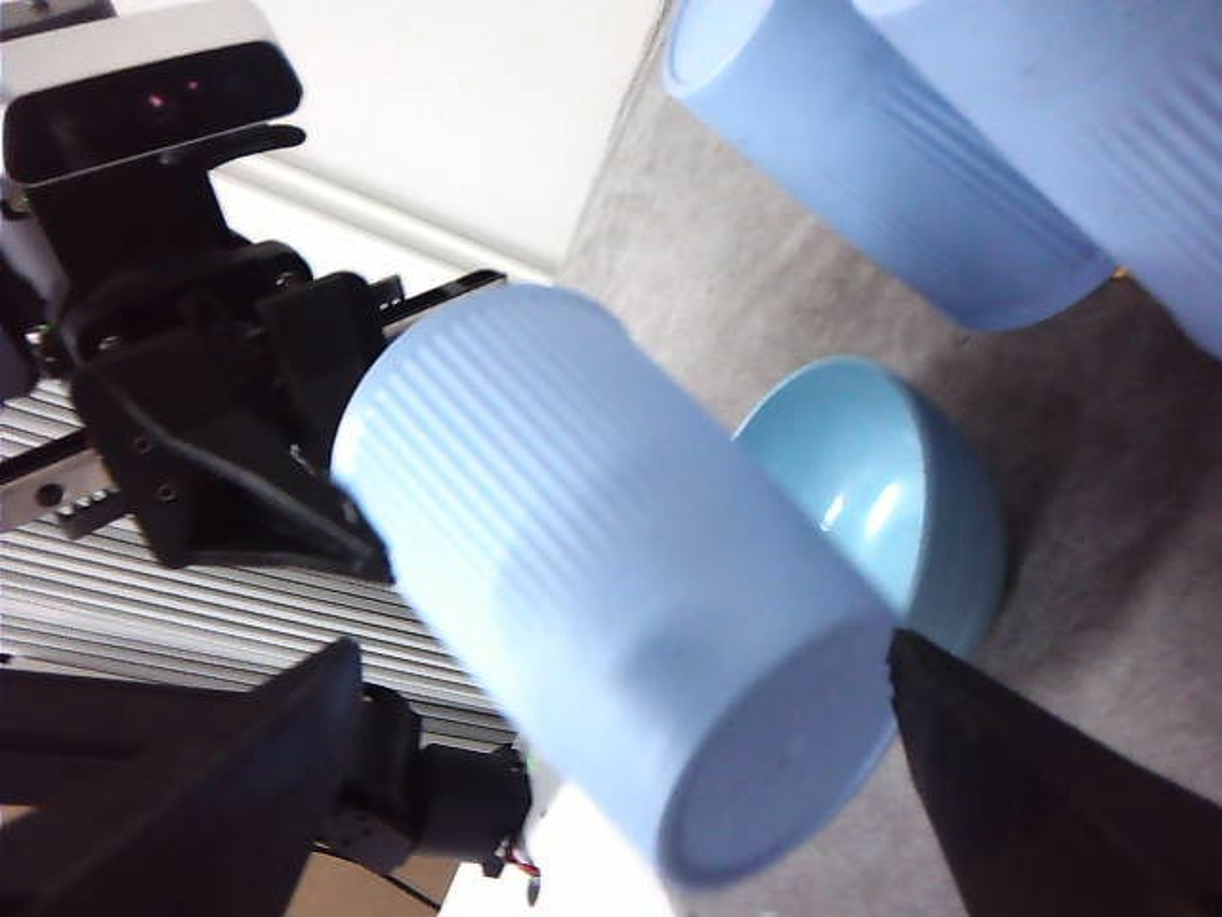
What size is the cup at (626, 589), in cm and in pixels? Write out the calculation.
Physical size ≈ 12.5 cm
Endpoints: (397, 342), (835, 813)
Size in the image = sqrt((835 - 397)^2 + (813 - 342)^2) = 643 px
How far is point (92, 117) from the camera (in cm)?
17.7
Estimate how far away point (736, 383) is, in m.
0.447
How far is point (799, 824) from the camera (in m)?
0.161
